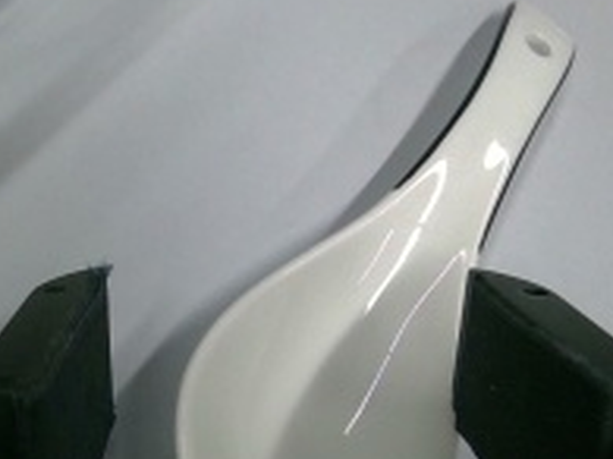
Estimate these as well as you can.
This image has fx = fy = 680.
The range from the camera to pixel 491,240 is 0.13 meters.
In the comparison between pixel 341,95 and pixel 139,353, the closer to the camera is pixel 139,353.
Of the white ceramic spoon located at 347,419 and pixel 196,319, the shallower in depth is the white ceramic spoon located at 347,419.
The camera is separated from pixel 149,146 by 0.13 meters.
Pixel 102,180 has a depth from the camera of 0.13 meters.
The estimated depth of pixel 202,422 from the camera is 0.09 meters.
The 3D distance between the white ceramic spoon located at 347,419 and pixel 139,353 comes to 0.04 meters.
